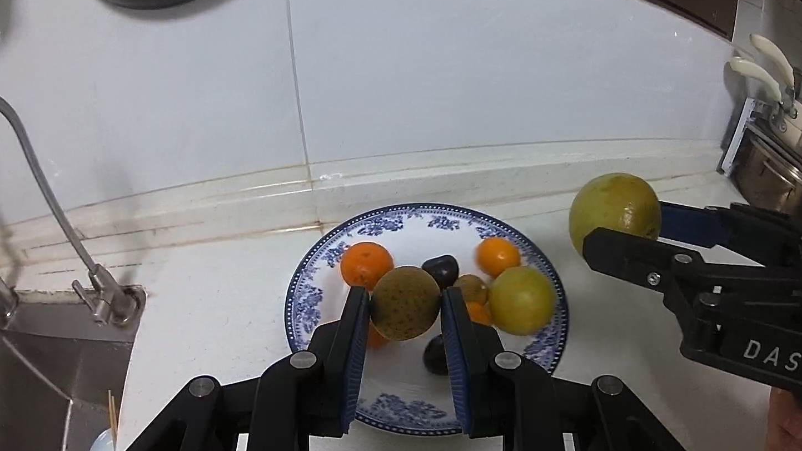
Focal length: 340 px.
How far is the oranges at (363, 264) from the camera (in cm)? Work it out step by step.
Physical size: about 3.9 cm
Opposite edges: (346, 283), (381, 246)
Size in the image = sqrt((381 - 346)^2 + (283 - 246)^2) = 51 px
Depth = focal length * physical size / size in the image = 340 * 3.9 / 51 = 26.0 cm
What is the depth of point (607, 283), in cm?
26.8
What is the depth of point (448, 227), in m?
0.317
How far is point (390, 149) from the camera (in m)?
0.315
